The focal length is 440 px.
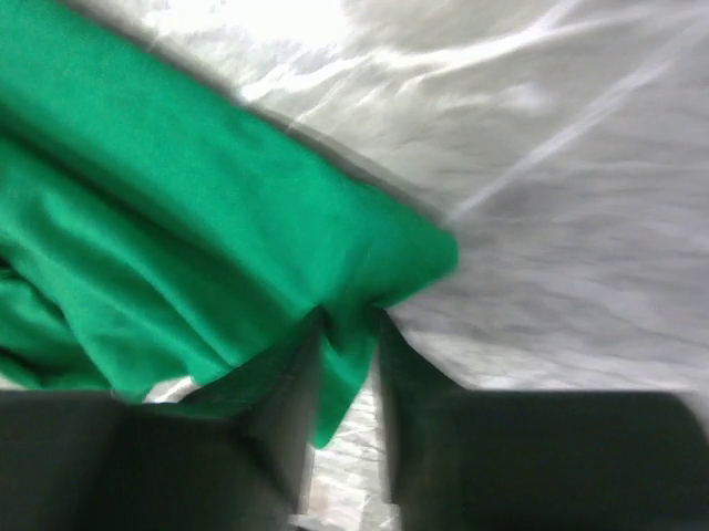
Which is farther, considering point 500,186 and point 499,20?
point 500,186

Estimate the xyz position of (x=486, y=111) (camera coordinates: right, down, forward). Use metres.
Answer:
(0.027, -0.033, 0.094)

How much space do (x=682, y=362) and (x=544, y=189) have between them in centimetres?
7.7

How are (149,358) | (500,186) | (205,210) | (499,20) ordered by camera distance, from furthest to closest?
(149,358)
(205,210)
(500,186)
(499,20)

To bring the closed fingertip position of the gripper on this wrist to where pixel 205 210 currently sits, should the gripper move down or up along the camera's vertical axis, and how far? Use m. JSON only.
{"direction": "up", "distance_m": 0.034}

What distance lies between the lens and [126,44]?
0.101 m

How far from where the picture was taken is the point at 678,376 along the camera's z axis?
0.136 meters

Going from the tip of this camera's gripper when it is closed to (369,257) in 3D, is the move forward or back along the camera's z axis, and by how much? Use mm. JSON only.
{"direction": "back", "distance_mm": 24}

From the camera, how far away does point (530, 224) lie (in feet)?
0.363

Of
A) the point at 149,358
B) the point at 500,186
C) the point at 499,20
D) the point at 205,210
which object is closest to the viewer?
the point at 499,20

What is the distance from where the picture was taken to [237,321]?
157 millimetres

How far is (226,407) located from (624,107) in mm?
93

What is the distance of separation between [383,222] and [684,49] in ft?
0.232

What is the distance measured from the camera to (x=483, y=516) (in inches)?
1.33

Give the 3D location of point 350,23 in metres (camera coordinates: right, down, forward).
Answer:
(-0.003, -0.049, 0.088)

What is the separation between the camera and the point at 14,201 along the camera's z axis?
14.1 centimetres

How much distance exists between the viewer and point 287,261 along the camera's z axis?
135 mm

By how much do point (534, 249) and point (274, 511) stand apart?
0.087m

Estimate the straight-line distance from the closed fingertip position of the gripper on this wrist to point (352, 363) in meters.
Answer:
0.021

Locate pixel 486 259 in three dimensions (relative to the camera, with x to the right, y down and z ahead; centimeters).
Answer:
(3.5, -0.1, 12.2)

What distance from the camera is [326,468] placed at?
10.27 inches

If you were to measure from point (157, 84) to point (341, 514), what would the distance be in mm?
315

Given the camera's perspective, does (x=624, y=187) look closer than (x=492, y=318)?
Yes

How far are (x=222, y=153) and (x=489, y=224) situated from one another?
73 millimetres

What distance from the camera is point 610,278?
0.381 feet

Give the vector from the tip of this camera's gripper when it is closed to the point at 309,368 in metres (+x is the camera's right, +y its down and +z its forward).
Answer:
(-0.010, 0.012, -0.025)

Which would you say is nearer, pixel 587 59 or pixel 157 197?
pixel 587 59
